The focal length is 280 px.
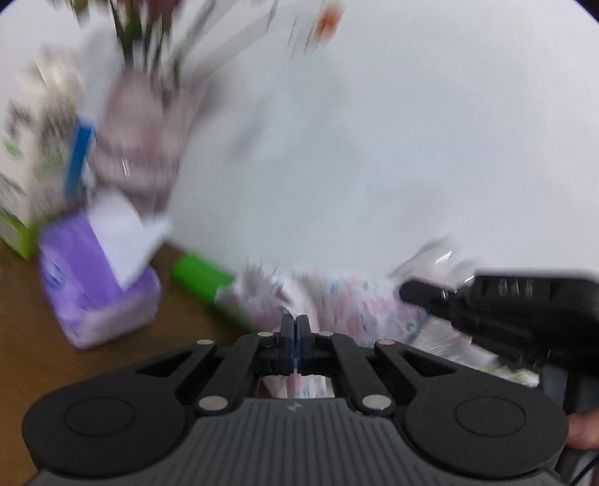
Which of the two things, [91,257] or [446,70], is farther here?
[446,70]

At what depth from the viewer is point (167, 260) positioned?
381mm

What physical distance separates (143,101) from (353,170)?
0.30 m

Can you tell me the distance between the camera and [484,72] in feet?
1.02

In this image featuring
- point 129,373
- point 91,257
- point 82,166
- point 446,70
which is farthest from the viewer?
point 446,70

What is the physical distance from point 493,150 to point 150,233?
0.51m

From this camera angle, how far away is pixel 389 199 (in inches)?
16.22

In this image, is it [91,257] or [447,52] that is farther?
[447,52]

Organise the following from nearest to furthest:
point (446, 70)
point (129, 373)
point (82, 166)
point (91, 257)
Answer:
point (129, 373)
point (91, 257)
point (82, 166)
point (446, 70)

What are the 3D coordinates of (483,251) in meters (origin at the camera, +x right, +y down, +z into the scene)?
(0.343, -0.001, 0.433)

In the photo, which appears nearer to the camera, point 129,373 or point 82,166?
point 129,373

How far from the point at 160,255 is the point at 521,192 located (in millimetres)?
623

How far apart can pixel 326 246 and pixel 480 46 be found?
450 mm

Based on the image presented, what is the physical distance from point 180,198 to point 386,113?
349 mm

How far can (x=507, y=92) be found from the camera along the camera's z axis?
0.32 m

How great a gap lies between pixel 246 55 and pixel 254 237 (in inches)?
11.45

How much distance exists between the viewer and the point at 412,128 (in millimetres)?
366

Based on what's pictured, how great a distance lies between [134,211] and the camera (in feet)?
0.86

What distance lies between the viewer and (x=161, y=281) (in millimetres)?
339

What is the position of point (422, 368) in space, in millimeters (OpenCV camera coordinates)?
(40, 38, 79)

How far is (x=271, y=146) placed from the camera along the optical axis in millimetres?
392

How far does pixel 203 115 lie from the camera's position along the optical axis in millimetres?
375

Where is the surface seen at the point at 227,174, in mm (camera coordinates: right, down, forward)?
(-108, -121, 410)
